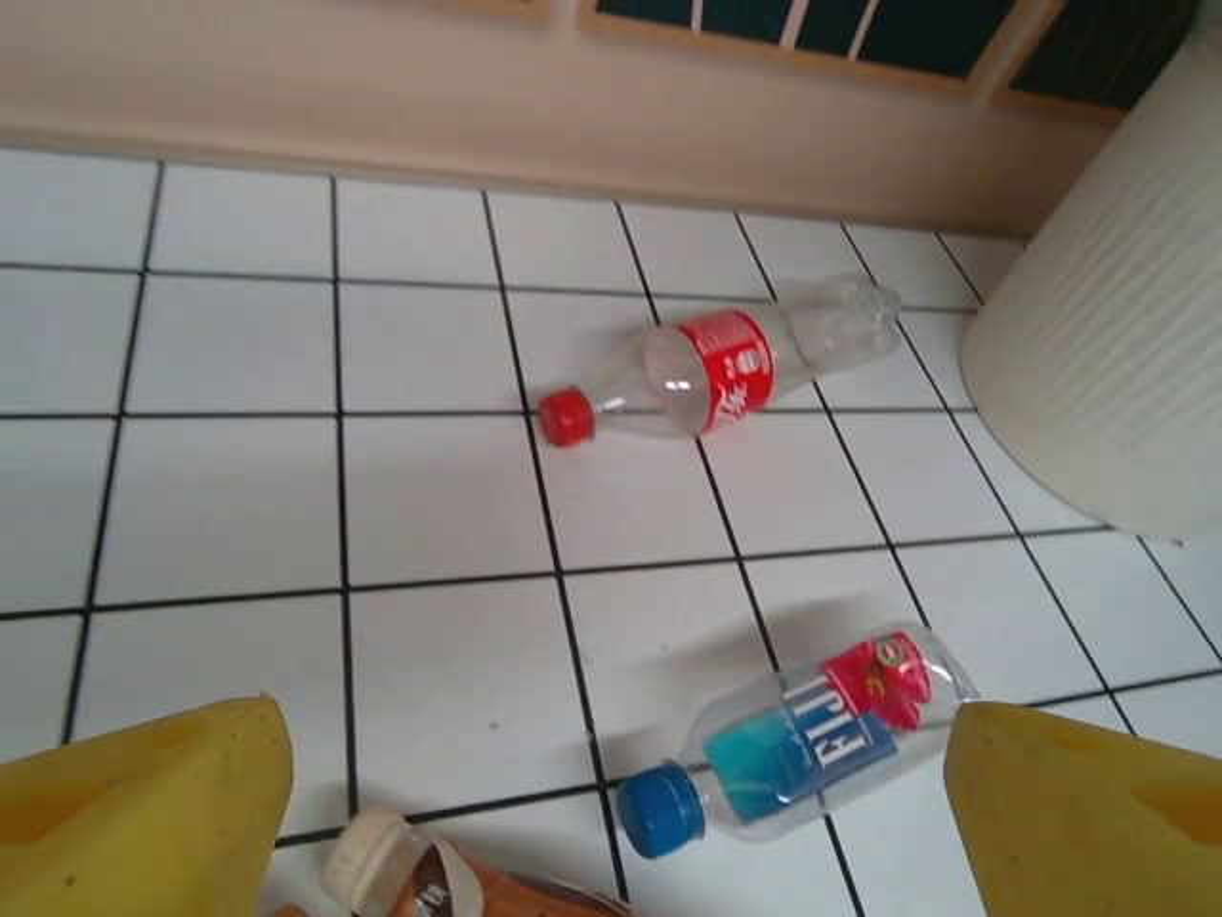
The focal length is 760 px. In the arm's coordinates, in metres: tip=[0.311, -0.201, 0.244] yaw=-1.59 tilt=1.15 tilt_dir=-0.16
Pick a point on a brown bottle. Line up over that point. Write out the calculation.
Brown bottle: at (373, 856)
Spot straight below the gripper: below the picture
Gap right in the picture ≈ -0.025 m
Gap up in the picture ≈ 0.022 m
Picture right, in the arm's axes = (cos(yaw), sin(yaw)) = (cos(-1.59), sin(-1.59)) = (-0.019, -1.000)
Picture up, in the arm's axes = (-sin(yaw), cos(yaw)) = (1.000, -0.019)
Move = gap right × picture right + gap up × picture up = -0.025 × (-0.019, -1.000) + 0.022 × (1.000, -0.019) = (0.022, 0.025) m
Target = tip + move = (0.311, -0.201) + (0.022, 0.025) = (0.333, -0.176) m
Distance to move = √(0.022² + 0.025²) = 0.033 m
Lined up before the move (within 0.02 m)? 0.033 ≥ 0.02, so no
